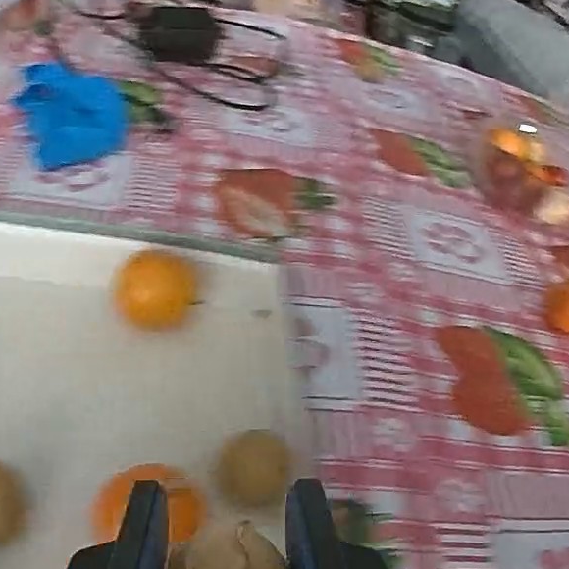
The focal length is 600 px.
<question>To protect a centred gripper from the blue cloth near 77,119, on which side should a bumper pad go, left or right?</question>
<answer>left</answer>
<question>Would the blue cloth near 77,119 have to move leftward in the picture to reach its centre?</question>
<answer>no</answer>
